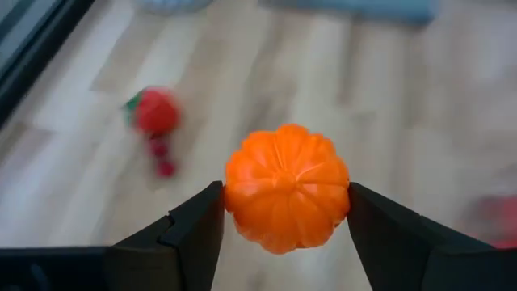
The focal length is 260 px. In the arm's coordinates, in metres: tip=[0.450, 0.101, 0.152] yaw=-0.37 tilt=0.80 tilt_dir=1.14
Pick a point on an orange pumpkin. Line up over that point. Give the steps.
Orange pumpkin: pixel (286, 199)
Going straight down, the gripper lands at: (284, 193)
Offset right in the image ≈ -0.002 m
Offset up in the image ≈ -0.007 m
Image right, in the arm's axes = (cos(yaw), sin(yaw)) = (cos(-0.37), sin(-0.37)) = (0.932, -0.362)
Image up, in the arm's axes = (-sin(yaw), cos(yaw)) = (0.362, 0.932)
Move = offset right × image right + offset up × image up = -0.002 × (0.932, -0.362) + (-0.007) × (0.362, 0.932) = (-0.004, -0.006) m
Target = tip + move = (0.450, 0.101) + (-0.004, -0.006) = (0.446, 0.095) m
Length of the move = √((-0.004)² + (-0.006)²) = 0.007 m
Already lined up (within 0.02 m)? 0.007 < 0.02, so yes
